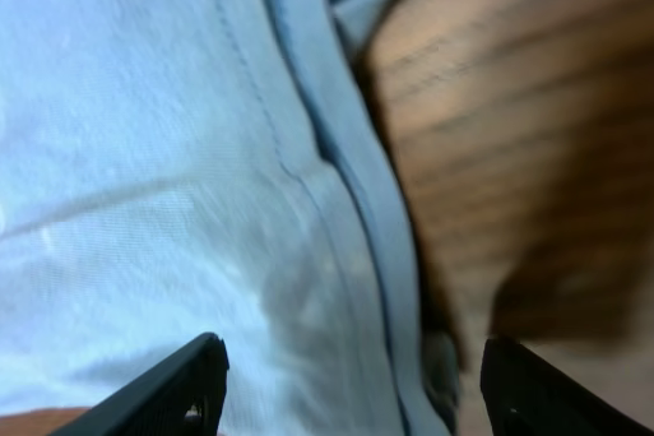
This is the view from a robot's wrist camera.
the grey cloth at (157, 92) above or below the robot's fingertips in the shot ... above
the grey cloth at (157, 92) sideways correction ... 51 mm to the left
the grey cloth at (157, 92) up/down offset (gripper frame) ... 53 mm up
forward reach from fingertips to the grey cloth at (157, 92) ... 37 mm
